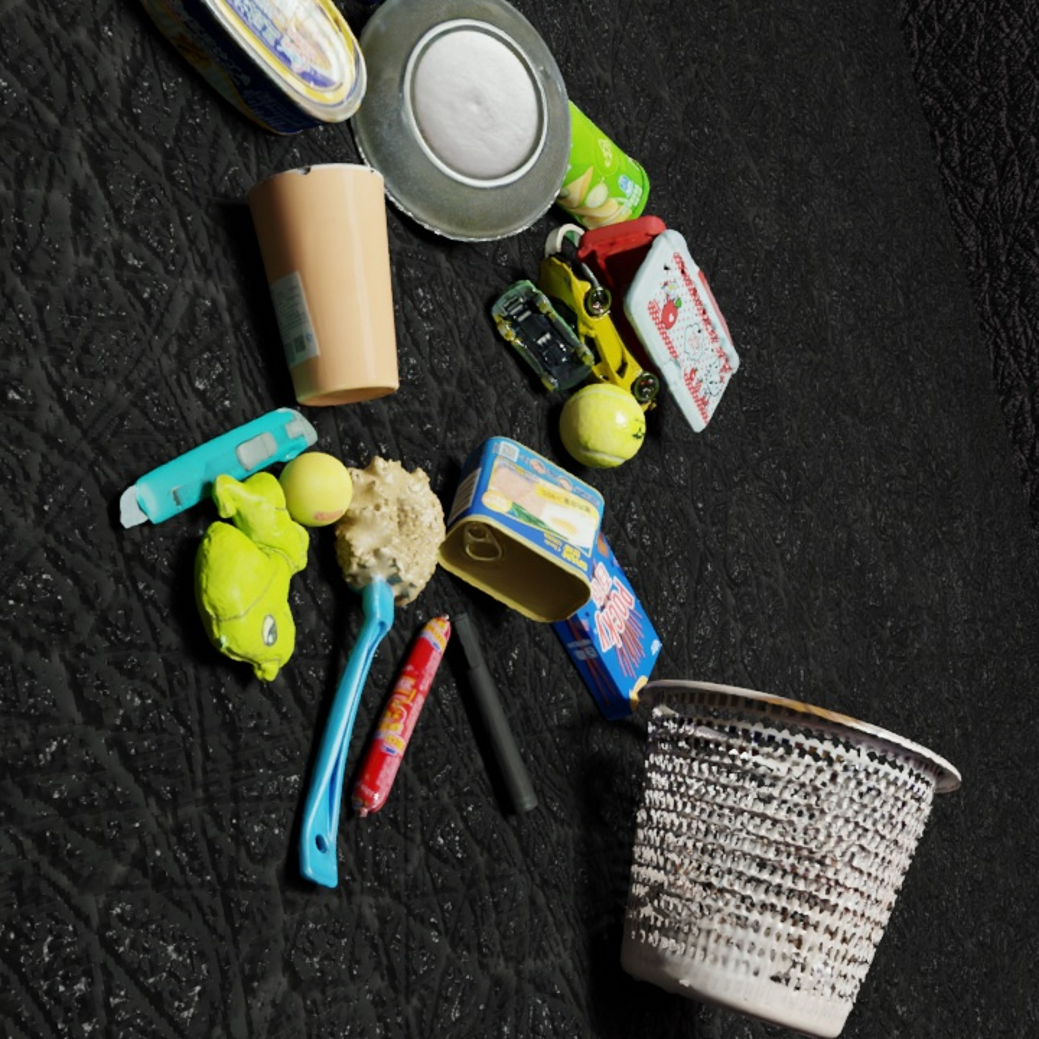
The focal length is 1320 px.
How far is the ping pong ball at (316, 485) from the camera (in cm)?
71.9
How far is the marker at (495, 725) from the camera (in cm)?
82.7
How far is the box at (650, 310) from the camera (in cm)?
108.5
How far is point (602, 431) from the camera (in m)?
0.98
